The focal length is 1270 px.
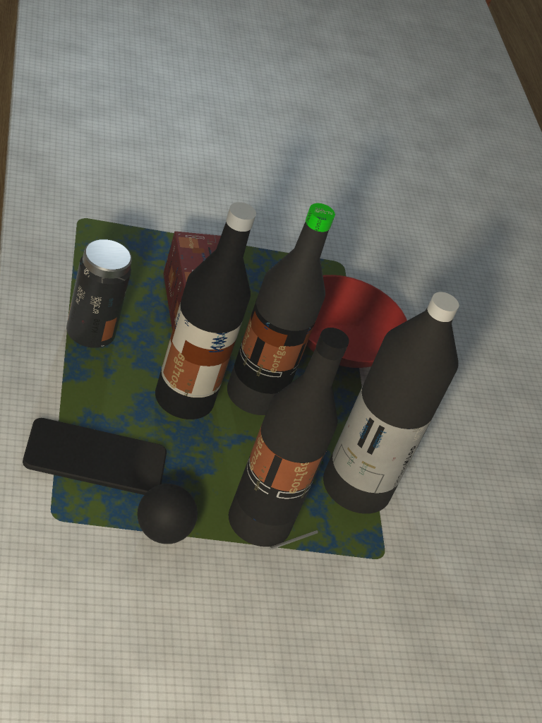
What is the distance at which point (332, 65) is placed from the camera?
7.435 feet

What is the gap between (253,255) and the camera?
1.822m

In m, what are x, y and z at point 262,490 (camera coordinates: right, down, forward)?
(-0.009, 0.142, 1.390)

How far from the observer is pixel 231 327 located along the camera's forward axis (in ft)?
4.805

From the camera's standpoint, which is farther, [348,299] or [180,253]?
[348,299]

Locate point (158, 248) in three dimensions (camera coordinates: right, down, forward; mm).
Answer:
(-158, -159, 1779)

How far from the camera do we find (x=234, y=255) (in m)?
1.410

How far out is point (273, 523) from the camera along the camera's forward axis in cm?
142.2

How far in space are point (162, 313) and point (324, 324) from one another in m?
0.229

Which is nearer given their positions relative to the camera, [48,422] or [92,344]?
[48,422]

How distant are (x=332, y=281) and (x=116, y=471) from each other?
18.29 inches

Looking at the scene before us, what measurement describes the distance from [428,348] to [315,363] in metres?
0.144

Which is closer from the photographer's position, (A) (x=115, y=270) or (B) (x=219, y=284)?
(B) (x=219, y=284)

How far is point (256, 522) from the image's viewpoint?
142.5 centimetres

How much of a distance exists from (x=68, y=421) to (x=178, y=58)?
34.25 inches

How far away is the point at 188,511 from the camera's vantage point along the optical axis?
4.540ft

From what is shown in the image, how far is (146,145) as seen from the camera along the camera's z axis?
194.6 centimetres
